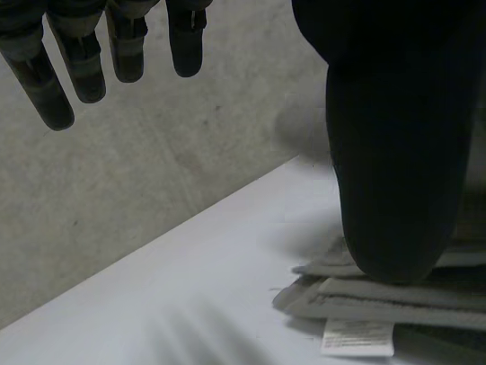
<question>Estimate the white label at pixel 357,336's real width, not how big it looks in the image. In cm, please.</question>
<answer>2.2</answer>
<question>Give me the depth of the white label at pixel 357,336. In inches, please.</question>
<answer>8.4</answer>
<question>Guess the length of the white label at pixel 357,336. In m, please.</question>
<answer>0.043</answer>
